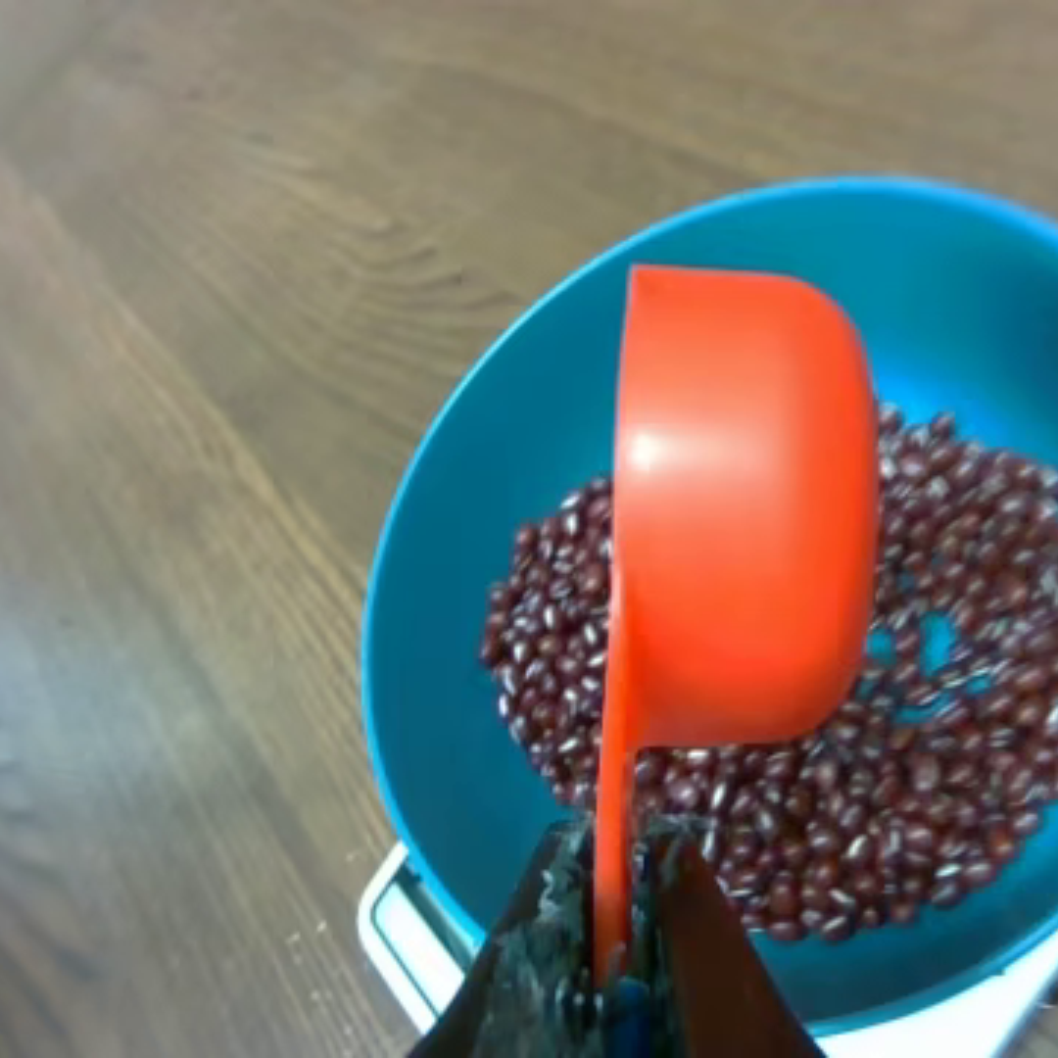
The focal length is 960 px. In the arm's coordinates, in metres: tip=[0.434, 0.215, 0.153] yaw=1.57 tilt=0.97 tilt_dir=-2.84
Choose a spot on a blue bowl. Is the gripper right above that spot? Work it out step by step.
Blue bowl: pixel (1018, 336)
Going straight down, the gripper lands at: (858, 945)
Offset right in the picture ≈ 0.049 m
Offset up in the picture ≈ 0.115 m
Picture right, in the arm's axes = (cos(yaw), sin(yaw)) = (cos(1.57), sin(1.57)) = (0.001, 1.000)
Picture up, in the arm's axes = (-sin(yaw), cos(yaw)) = (-1.000, 0.001)
Move = offset right * picture right + offset up * picture up = 0.049 * (0.001, 1.000) + 0.115 * (-1.000, 0.001) = (-0.115, 0.049) m
New position = tip + move = (0.434, 0.215) + (-0.115, 0.049) = (0.319, 0.264) m
Length of the move = sqrt((-0.115)^2 + 0.049^2) = 0.125 m
Lined up (within 0.02 m)? 0.125 >= 0.02, so no
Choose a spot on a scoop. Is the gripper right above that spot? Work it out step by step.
Scoop: pixel (745, 495)
Going straight down, the gripper lands at: (858, 945)
Offset right in the picture ≈ 0.015 m (measured parallel to the ground, though from here the point appears left of the landing spot)
Offset up in the picture ≈ 0.036 m
Picture right, in the arm's axes = (cos(yaw), sin(yaw)) = (cos(1.57), sin(1.57)) = (0.001, 1.000)
Picture up, in the arm's axes = (-sin(yaw), cos(yaw)) = (-1.000, 0.001)
Move = offset right * picture right + offset up * picture up = 0.015 * (0.001, 1.000) + 0.036 * (-1.000, 0.001) = (-0.036, 0.015) m
New position = tip + move = (0.434, 0.215) + (-0.036, 0.015) = (0.398, 0.230) m
Length of the move = sqrt((-0.036)^2 + 0.015^2) = 0.039 m
Lined up (within 0.02 m)? 0.039 >= 0.02, so no
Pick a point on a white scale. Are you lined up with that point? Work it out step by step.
White scale: pixel (418, 944)
Going straight down, the gripper lands at: (858, 945)
Offset right in the picture ≈ -0.131 m
Offset up in the picture ≈ 0.004 m
Picture right, in the arm's axes = (cos(yaw), sin(yaw)) = (cos(1.57), sin(1.57)) = (0.001, 1.000)
Picture up, in the arm's axes = (-sin(yaw), cos(yaw)) = (-1.000, 0.001)
Move = offset right * picture right + offset up * picture up = -0.131 * (0.001, 1.000) + 0.004 * (-1.000, 0.001) = (-0.004, -0.131) m
New position = tip + move = (0.434, 0.215) + (-0.004, -0.131) = (0.430, 0.084) m
Length of the move = sqrt((-0.004)^2 + (-0.131)^2) = 0.131 m
Lined up (within 0.02 m)? 0.131 >= 0.02, so no
